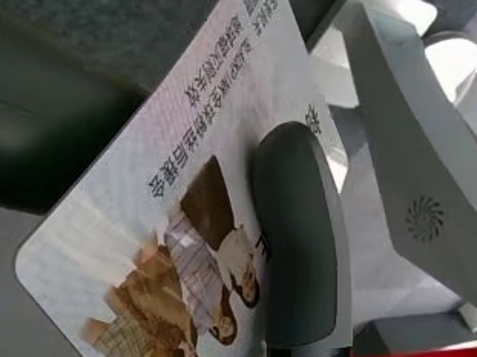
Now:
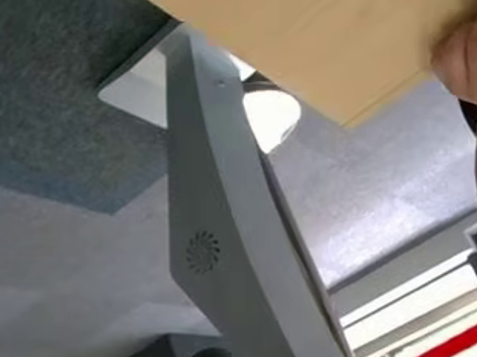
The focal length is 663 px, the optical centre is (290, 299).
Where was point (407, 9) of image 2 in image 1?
out of view
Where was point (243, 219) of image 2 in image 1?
[461, 175]
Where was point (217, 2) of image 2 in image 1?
out of view
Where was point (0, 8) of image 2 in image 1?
[185, 25]
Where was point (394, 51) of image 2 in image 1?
out of view
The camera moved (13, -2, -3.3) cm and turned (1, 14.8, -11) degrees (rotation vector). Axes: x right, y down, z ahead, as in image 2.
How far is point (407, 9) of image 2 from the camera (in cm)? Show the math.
In image 1: out of view, so can't triangulate
Depth by eye: about 54.6 cm
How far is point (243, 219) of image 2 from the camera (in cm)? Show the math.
In image 1: (461, 175)
Lens distortion: small
Corrected for the turn = (461, 175) rotated by (-1, -14.8, 11) degrees = (305, 209)
Shift in x = 305 - 243 = 62 px
Pixels from centre = 305 - 290 = 15 px
Depth = (focal length * move right - pixels from centre * move ahead) / shift = (663 * 13 - 15 * (-3.3)) / 62 = (8619 - (-49.5)) / 62 = 8668.5 / 62 = 139.8 cm
